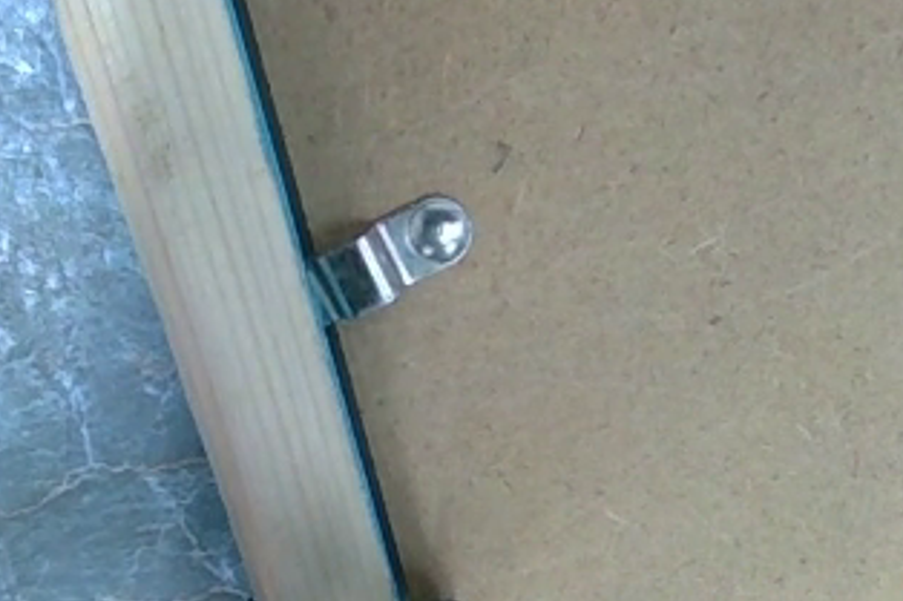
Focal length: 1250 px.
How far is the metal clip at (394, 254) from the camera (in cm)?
13.3
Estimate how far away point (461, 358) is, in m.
0.142
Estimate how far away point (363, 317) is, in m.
0.139
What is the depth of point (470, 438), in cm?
14.7
